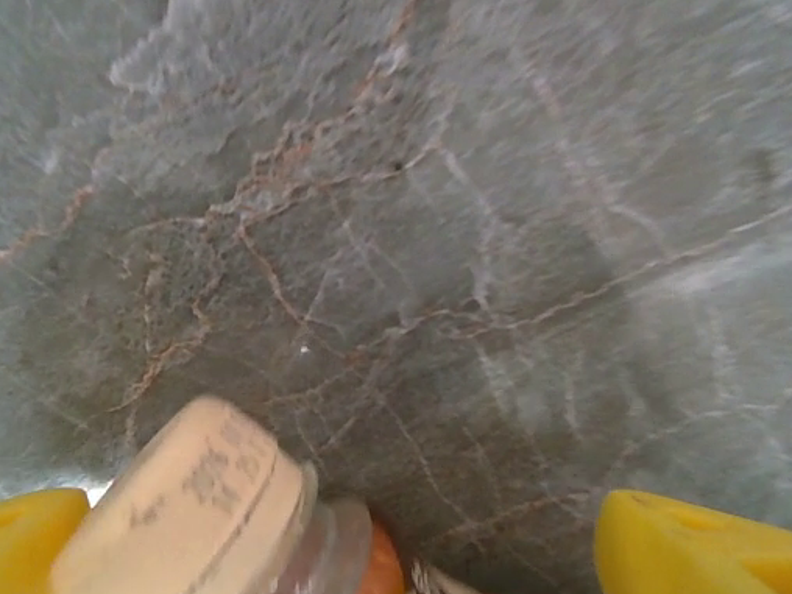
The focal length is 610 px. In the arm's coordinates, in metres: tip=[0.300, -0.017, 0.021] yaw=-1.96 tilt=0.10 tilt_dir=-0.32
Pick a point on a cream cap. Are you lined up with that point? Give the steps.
Cream cap: pixel (189, 535)
Where the gripper would land: (345, 517)
Offset right in the picture ~ -0.020 m
Offset up in the picture ~ 0.009 m, ignoring height (the point only appears below the landing spot because of the viewpoint)
Picture right, in the arm's axes = (cos(yaw), sin(yaw)) = (cos(-1.96), sin(-1.96)) = (-0.379, -0.925)
Picture up, in the arm's axes = (-sin(yaw), cos(yaw)) = (0.925, -0.379)
Move = offset right * picture right + offset up * picture up = -0.020 * (-0.379, -0.925) + 0.009 * (0.925, -0.379) = (0.016, 0.015) m
New position = tip + move = (0.300, -0.017) + (0.016, 0.015) = (0.316, -0.002) m
Distance to move = sqrt(0.016**2 + 0.015**2) = 0.022 m
Lined up (within 0.02 m)? 0.022 >= 0.02, so no
